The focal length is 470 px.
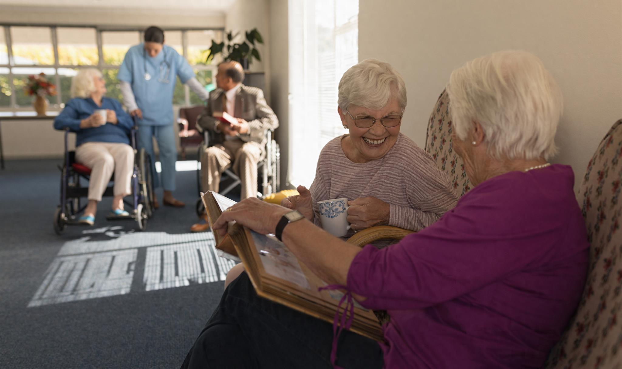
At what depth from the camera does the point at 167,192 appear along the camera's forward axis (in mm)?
4816

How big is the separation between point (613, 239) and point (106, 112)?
3.83 meters

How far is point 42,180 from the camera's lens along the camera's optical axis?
6.42 metres

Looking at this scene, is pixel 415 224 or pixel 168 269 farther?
pixel 168 269

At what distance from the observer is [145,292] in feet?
8.58

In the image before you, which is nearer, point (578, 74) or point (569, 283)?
point (569, 283)

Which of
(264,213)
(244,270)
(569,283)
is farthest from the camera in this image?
(244,270)

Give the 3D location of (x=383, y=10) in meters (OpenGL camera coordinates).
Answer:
(0.39, 0.94, -2.52)

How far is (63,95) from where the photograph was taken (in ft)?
28.4

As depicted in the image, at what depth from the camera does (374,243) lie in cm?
154

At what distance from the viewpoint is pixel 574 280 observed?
84 centimetres

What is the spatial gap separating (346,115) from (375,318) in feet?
2.37

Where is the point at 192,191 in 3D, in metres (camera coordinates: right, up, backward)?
(-1.43, -0.09, -5.62)

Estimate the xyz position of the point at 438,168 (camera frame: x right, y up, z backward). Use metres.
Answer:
(0.43, 0.05, -1.58)

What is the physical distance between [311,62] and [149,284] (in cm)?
272

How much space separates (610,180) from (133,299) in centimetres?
232

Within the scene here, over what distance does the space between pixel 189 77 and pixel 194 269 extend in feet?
7.83

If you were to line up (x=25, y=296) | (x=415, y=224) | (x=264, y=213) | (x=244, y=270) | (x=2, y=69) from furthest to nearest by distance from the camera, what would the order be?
1. (x=2, y=69)
2. (x=25, y=296)
3. (x=415, y=224)
4. (x=244, y=270)
5. (x=264, y=213)

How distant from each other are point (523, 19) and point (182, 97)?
838cm

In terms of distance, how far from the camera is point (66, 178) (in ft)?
12.0

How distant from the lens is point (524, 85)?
85 cm

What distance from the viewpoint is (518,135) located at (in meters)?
0.87
